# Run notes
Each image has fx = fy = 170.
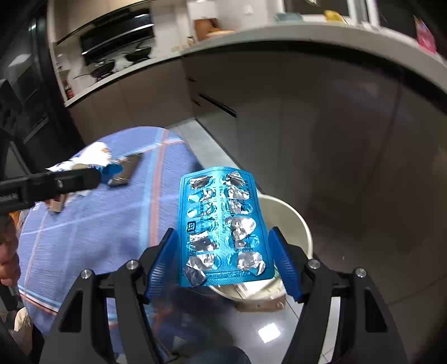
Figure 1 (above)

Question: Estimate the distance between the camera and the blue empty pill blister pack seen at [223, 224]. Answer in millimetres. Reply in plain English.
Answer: Approximately 108 mm.

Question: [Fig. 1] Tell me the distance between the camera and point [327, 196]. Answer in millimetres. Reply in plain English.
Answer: Depth: 431 mm.

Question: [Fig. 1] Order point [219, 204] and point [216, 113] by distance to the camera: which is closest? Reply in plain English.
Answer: Point [219, 204] is nearer the lens.

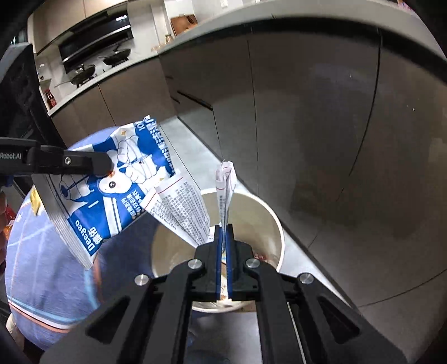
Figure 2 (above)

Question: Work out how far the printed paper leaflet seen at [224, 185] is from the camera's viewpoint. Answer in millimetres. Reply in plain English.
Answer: Estimated at 112 mm.

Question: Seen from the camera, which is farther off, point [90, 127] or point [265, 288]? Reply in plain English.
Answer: point [90, 127]

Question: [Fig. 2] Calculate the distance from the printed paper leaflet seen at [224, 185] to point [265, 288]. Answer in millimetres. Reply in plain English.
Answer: Roughly 69 mm.

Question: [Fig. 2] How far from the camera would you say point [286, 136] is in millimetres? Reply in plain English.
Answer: I'd say 388 mm.

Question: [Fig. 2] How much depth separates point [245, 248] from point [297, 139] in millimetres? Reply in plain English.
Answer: Point [297, 139] is 260 mm farther back.

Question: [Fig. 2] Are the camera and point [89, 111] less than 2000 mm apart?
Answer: yep

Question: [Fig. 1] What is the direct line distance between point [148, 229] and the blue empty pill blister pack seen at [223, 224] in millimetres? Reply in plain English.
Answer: About 109 mm apart.

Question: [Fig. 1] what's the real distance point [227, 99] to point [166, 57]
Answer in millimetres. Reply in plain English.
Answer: Around 989 mm.

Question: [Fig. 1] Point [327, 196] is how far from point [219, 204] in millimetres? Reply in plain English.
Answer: About 433 mm.

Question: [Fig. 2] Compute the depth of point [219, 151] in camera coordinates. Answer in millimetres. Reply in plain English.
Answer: Close to 925 mm.

